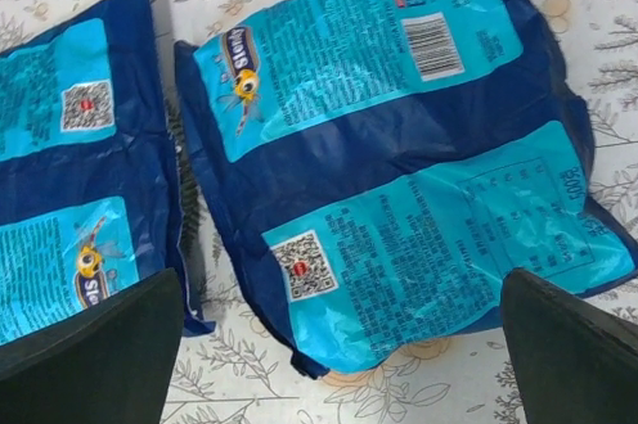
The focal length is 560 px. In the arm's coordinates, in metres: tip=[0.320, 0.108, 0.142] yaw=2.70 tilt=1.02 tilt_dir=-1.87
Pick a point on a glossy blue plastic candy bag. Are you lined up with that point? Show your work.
Glossy blue plastic candy bag: at (385, 116)
Spot straight below the gripper: (395, 281)
Error right in the image ~ -0.003 m
Error up in the image ~ 0.075 m
Image right, in the arm's axes = (cos(yaw), sin(yaw)) = (cos(2.70), sin(2.70)) = (-0.904, 0.427)
Image up, in the arm's axes = (-sin(yaw), cos(yaw)) = (-0.427, -0.904)
Move = error right * image right + error up * image up = -0.003 * (-0.904, 0.427) + 0.075 * (-0.427, -0.904) = (-0.029, -0.069) m
Goal = tip + move = (0.320, 0.108) + (-0.029, -0.069) = (0.291, 0.039) m
Length of the move = sqrt((-0.029)**2 + (-0.069)**2) = 0.075 m
Lined up (within 0.02 m)? 0.075 >= 0.02, so no
